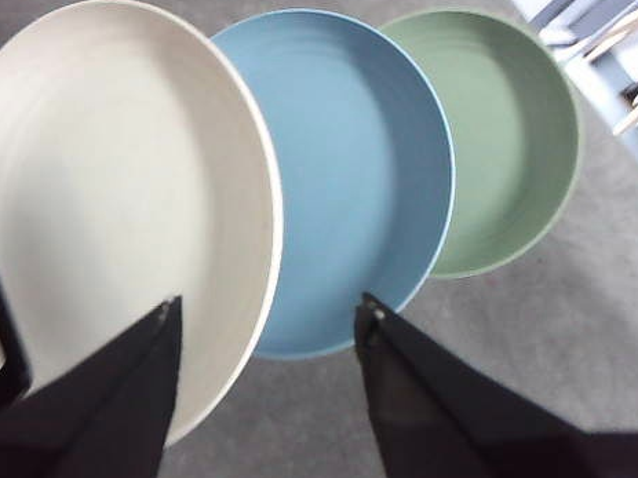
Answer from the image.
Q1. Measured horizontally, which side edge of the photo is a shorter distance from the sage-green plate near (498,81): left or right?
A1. right

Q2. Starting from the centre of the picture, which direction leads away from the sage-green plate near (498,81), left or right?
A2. left

